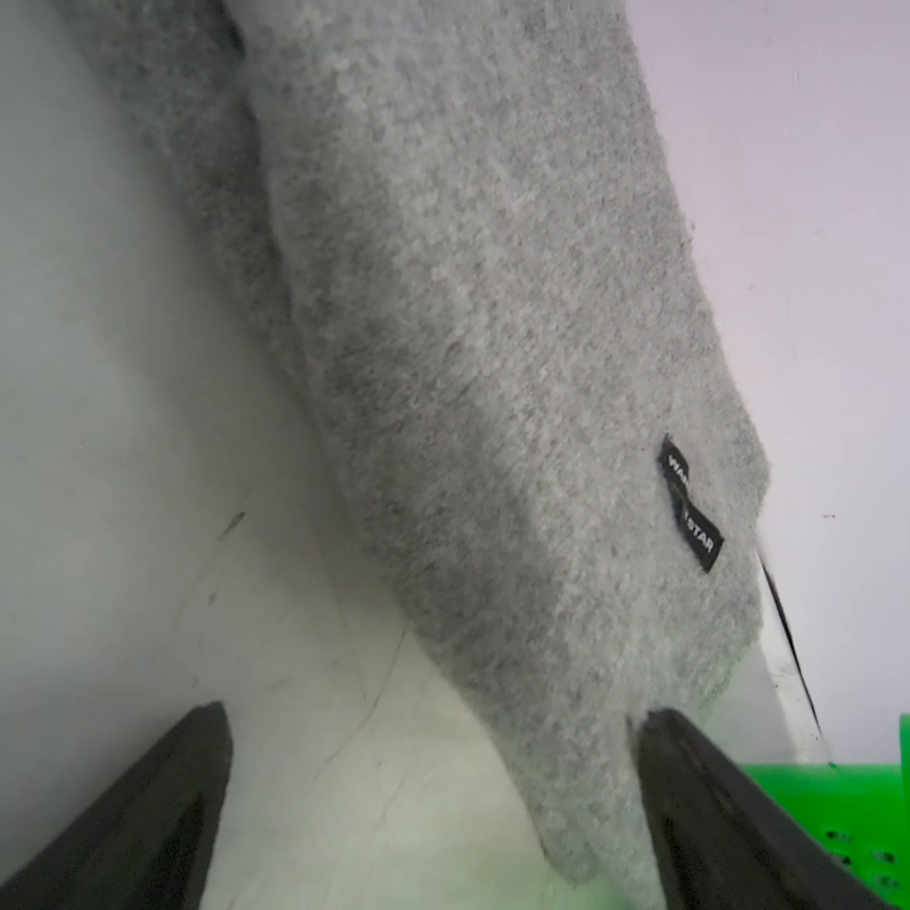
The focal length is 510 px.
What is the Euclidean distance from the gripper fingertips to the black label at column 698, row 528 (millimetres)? 130 millimeters.
